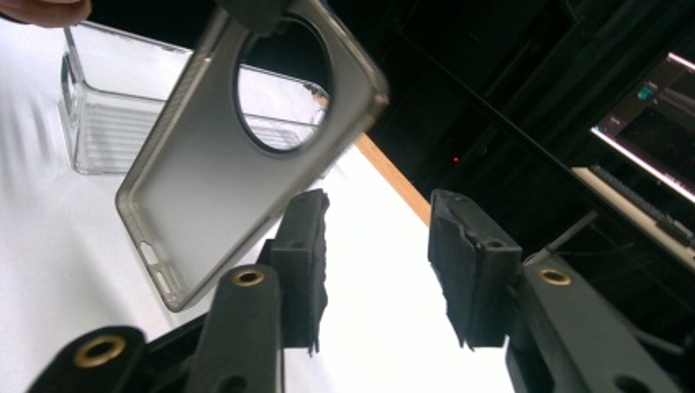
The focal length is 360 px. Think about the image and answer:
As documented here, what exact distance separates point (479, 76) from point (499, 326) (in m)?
1.697

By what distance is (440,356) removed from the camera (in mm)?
313

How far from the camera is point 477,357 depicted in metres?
0.336

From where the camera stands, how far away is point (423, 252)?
42.6 cm

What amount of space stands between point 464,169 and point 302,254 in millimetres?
1591

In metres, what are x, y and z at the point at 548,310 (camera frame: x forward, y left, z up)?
(0.058, -0.033, -0.019)

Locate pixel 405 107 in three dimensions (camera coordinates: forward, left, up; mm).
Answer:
(1578, -261, 394)

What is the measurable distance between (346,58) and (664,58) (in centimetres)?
169.6

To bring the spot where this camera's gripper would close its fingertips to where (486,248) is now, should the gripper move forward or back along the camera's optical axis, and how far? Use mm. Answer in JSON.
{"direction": "back", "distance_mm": 39}

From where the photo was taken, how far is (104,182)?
0.269m

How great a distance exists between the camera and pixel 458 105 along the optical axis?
146.6cm

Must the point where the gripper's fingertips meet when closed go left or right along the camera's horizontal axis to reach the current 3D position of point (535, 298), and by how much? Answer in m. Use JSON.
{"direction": "right", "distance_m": 0.025}

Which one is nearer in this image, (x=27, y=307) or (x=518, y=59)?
(x=27, y=307)

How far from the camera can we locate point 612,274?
1.551 metres

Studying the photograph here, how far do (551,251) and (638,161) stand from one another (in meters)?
0.475

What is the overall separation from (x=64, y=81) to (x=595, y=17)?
2.029 meters

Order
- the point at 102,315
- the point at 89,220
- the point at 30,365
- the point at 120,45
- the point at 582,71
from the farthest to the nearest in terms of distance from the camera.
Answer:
the point at 582,71
the point at 120,45
the point at 89,220
the point at 102,315
the point at 30,365

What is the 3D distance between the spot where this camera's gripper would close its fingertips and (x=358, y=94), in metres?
0.039

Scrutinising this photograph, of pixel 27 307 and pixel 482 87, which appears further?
pixel 482 87

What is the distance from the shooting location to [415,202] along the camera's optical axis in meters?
0.556

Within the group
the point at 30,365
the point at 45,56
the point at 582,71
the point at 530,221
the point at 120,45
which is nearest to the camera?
the point at 30,365

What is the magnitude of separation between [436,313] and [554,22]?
1.586 meters

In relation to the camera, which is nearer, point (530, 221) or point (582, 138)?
point (582, 138)

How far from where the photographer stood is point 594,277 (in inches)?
62.73

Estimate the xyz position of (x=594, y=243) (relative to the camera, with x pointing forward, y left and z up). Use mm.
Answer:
(1529, -1070, -203)

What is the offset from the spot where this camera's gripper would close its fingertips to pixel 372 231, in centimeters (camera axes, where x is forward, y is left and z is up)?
(29.2, -2.1, -3.4)

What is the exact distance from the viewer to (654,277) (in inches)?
57.45
